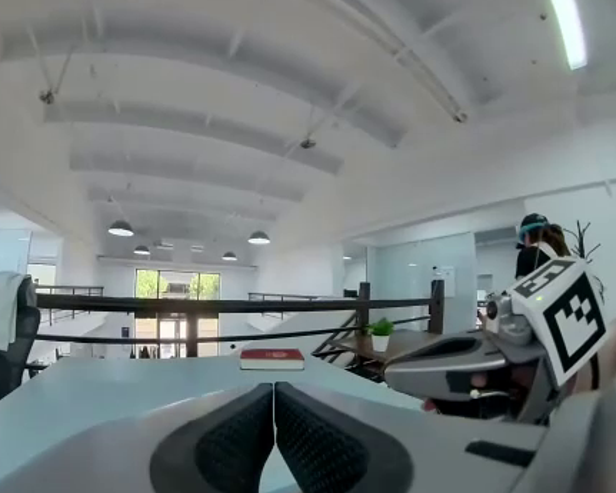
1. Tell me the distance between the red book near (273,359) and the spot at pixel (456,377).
0.86 m
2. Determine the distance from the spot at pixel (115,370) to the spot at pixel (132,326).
7.62 m
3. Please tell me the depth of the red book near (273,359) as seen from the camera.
0.84 m
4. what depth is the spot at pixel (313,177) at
5.51 m
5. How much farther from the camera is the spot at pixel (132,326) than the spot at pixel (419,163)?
1.97 m
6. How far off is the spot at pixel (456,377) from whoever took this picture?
0.13 m
